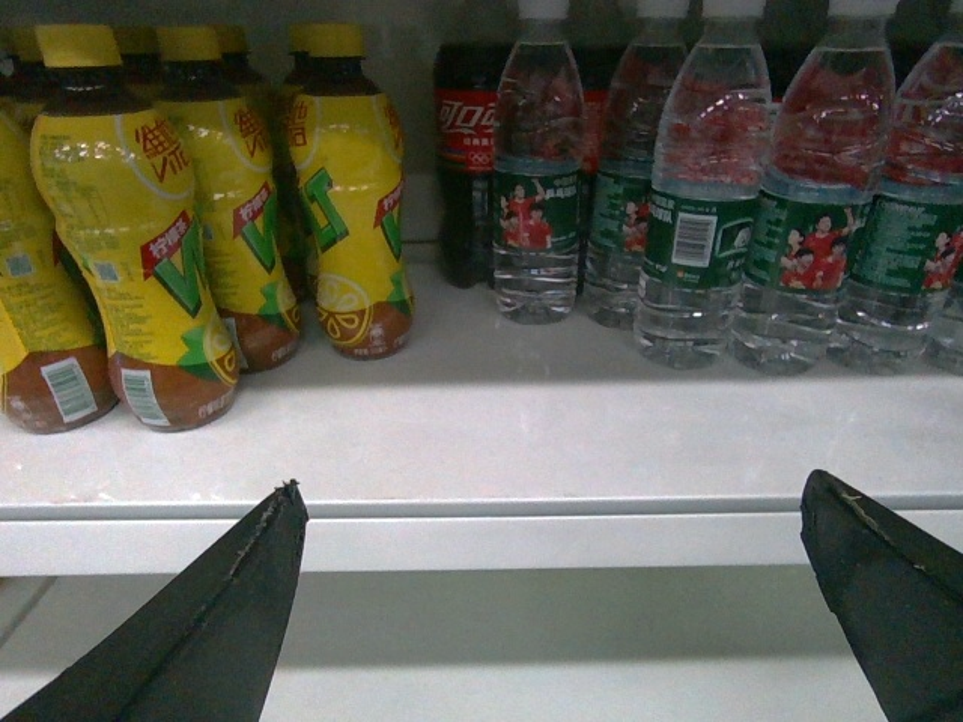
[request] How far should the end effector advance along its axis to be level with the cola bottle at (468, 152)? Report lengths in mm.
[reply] about 407 mm
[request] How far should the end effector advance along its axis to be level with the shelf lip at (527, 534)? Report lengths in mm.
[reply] about 144 mm
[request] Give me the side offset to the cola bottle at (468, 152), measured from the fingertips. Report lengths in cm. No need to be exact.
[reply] 3 cm left
